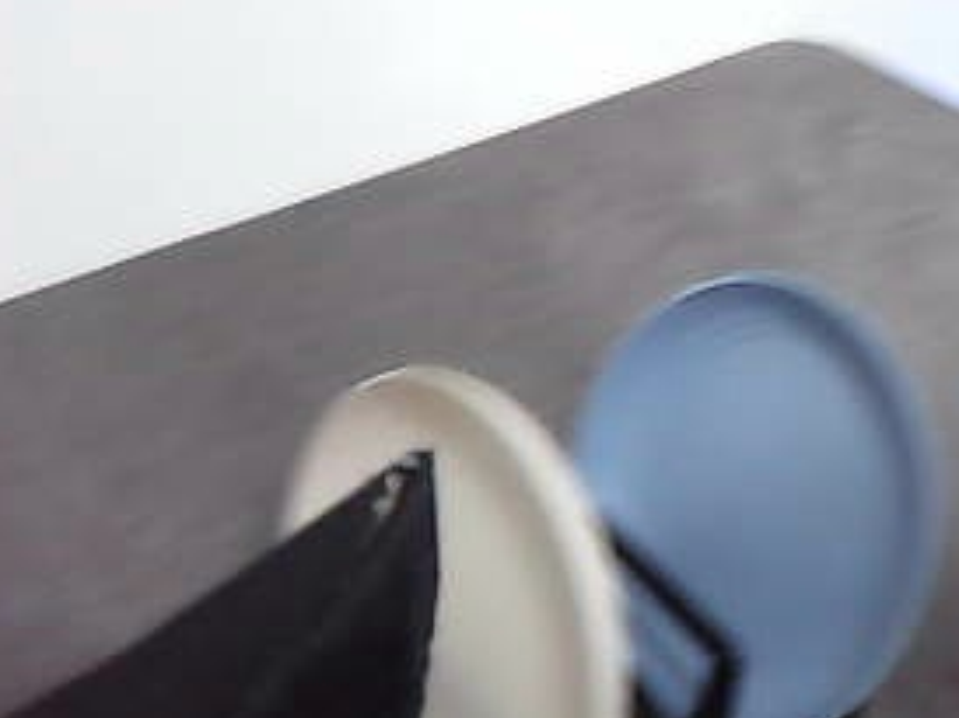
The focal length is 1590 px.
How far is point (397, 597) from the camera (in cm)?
11.9
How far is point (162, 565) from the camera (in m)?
0.75
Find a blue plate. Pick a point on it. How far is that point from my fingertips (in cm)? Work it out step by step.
Where the fingertips would meet: pixel (711, 502), depth: about 13.3 cm
Blue plate: pixel (750, 432), depth: about 70.7 cm
Ahead = object depth - fingertip depth = 70.7 - 13.3 = 57.4 cm
Right of the fingertips: about 1.7 cm
Down from the fingertips: about 8.5 cm
Straight-line distance = sqrt(ahead^2 + right^2 + down^2) = sqrt(57.4^2 + 1.7^2 + 8.5^2) = 58.1 cm
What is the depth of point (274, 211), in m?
1.02
